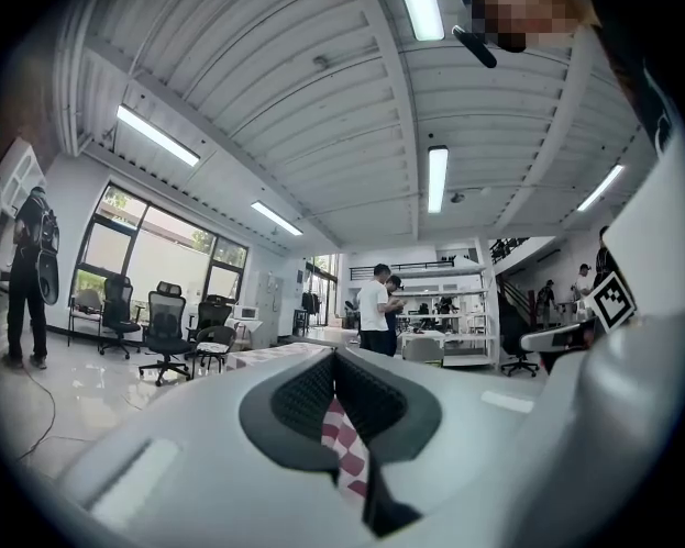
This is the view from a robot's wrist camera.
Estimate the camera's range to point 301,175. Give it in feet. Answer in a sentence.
The camera is separated from point 301,175 by 7.1 feet.

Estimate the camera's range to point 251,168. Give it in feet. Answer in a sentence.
The camera is separated from point 251,168 by 5.8 feet.

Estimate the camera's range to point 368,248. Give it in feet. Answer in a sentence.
The camera is separated from point 368,248 by 13.9 feet.

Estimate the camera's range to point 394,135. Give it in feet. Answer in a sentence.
The camera is separated from point 394,135 by 4.9 feet.

